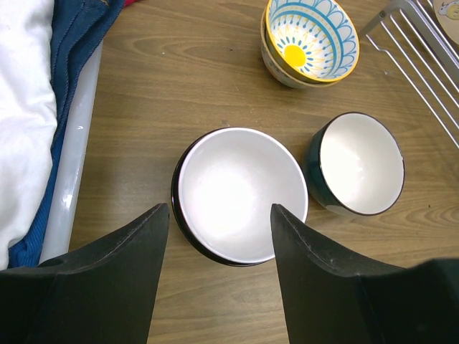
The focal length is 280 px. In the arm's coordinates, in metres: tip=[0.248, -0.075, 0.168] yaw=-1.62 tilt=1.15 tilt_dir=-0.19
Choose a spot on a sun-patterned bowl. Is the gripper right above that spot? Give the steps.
Sun-patterned bowl: pixel (311, 32)
Going straight down, the gripper lands at: (196, 222)
Offset right in the image ~ 0.150 m
Offset up in the image ~ 0.248 m
Image right, in the arm's axes = (cos(yaw), sin(yaw)) = (cos(-1.62), sin(-1.62)) = (-0.049, -0.999)
Image up, in the arm's axes = (-sin(yaw), cos(yaw)) = (0.999, -0.049)
Move = offset right * image right + offset up * image up = 0.150 * (-0.049, -0.999) + 0.248 * (0.999, -0.049) = (0.240, -0.162) m
Target = tip + move = (0.248, -0.075) + (0.240, -0.162) = (0.488, -0.237) m
Distance to move = sqrt(0.240**2 + (-0.162)**2) = 0.290 m
Lined up (within 0.02 m)? 0.290 >= 0.02, so no
